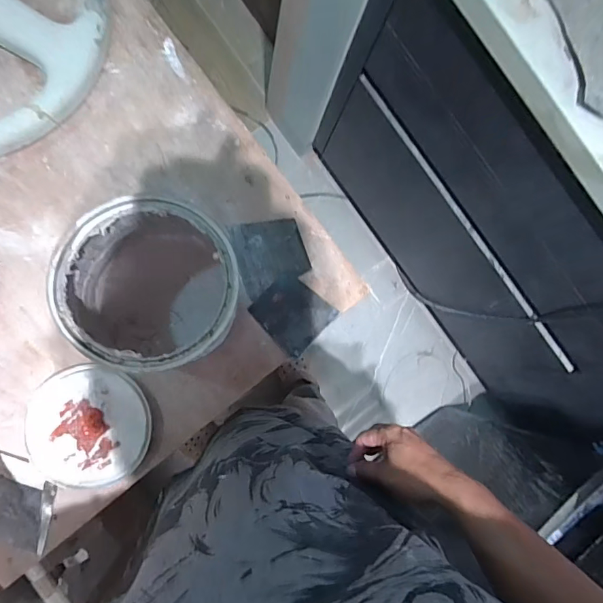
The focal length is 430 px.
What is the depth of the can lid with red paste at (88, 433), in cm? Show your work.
Endpoints: (24, 425), (152, 425)
Actual span ~ 16.4 cm
Span in the image = 152 - 24 = 128 px
Distance = focal length * actual span / span in the image = 430 * 16.4 / 128 = 55.1 cm
